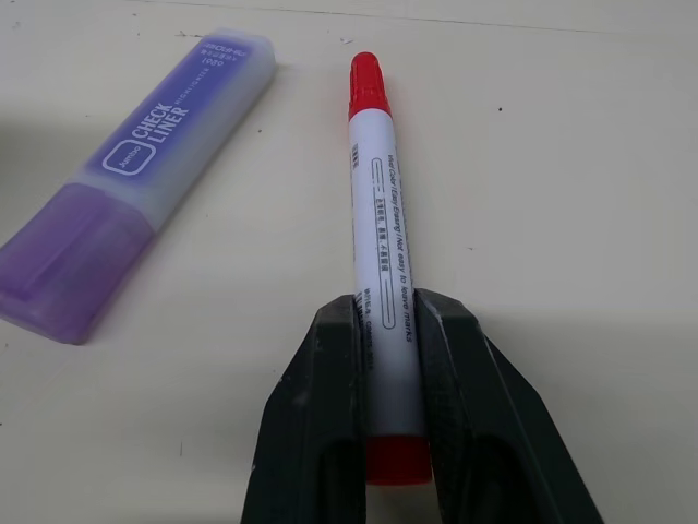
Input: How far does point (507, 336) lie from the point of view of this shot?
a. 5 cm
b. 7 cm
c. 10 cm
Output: c
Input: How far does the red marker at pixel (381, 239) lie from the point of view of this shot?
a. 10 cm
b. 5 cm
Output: a
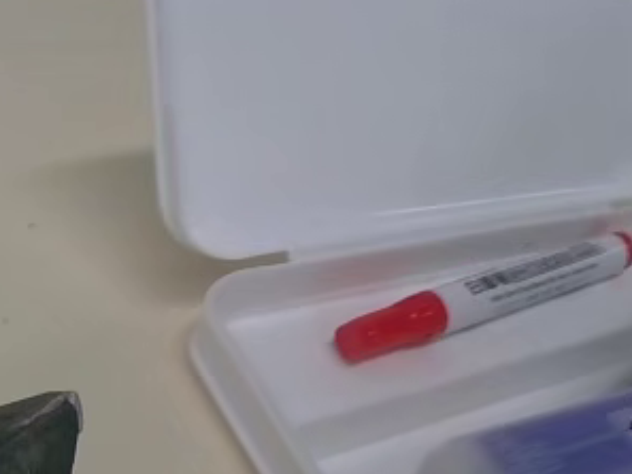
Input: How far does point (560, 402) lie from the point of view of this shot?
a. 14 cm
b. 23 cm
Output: b
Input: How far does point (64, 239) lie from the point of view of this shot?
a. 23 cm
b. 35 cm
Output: a
